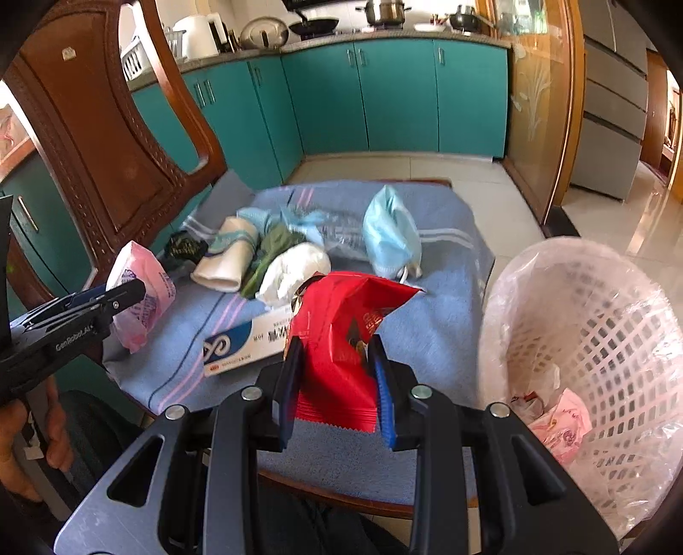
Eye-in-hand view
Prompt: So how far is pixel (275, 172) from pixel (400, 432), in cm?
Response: 138.4 centimeters

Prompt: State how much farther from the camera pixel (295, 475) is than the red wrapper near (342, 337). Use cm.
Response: 3.8 centimeters

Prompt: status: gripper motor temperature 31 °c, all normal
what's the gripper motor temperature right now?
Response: the gripper motor is at 31 °c.

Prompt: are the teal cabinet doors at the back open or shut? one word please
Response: shut

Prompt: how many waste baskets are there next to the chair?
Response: just one

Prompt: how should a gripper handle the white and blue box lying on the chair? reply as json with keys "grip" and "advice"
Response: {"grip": "light pinch across the narrow sides", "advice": "squeeze gently so the box doesn't get crushed, then lift it straight up"}

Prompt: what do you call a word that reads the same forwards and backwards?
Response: a palindrome

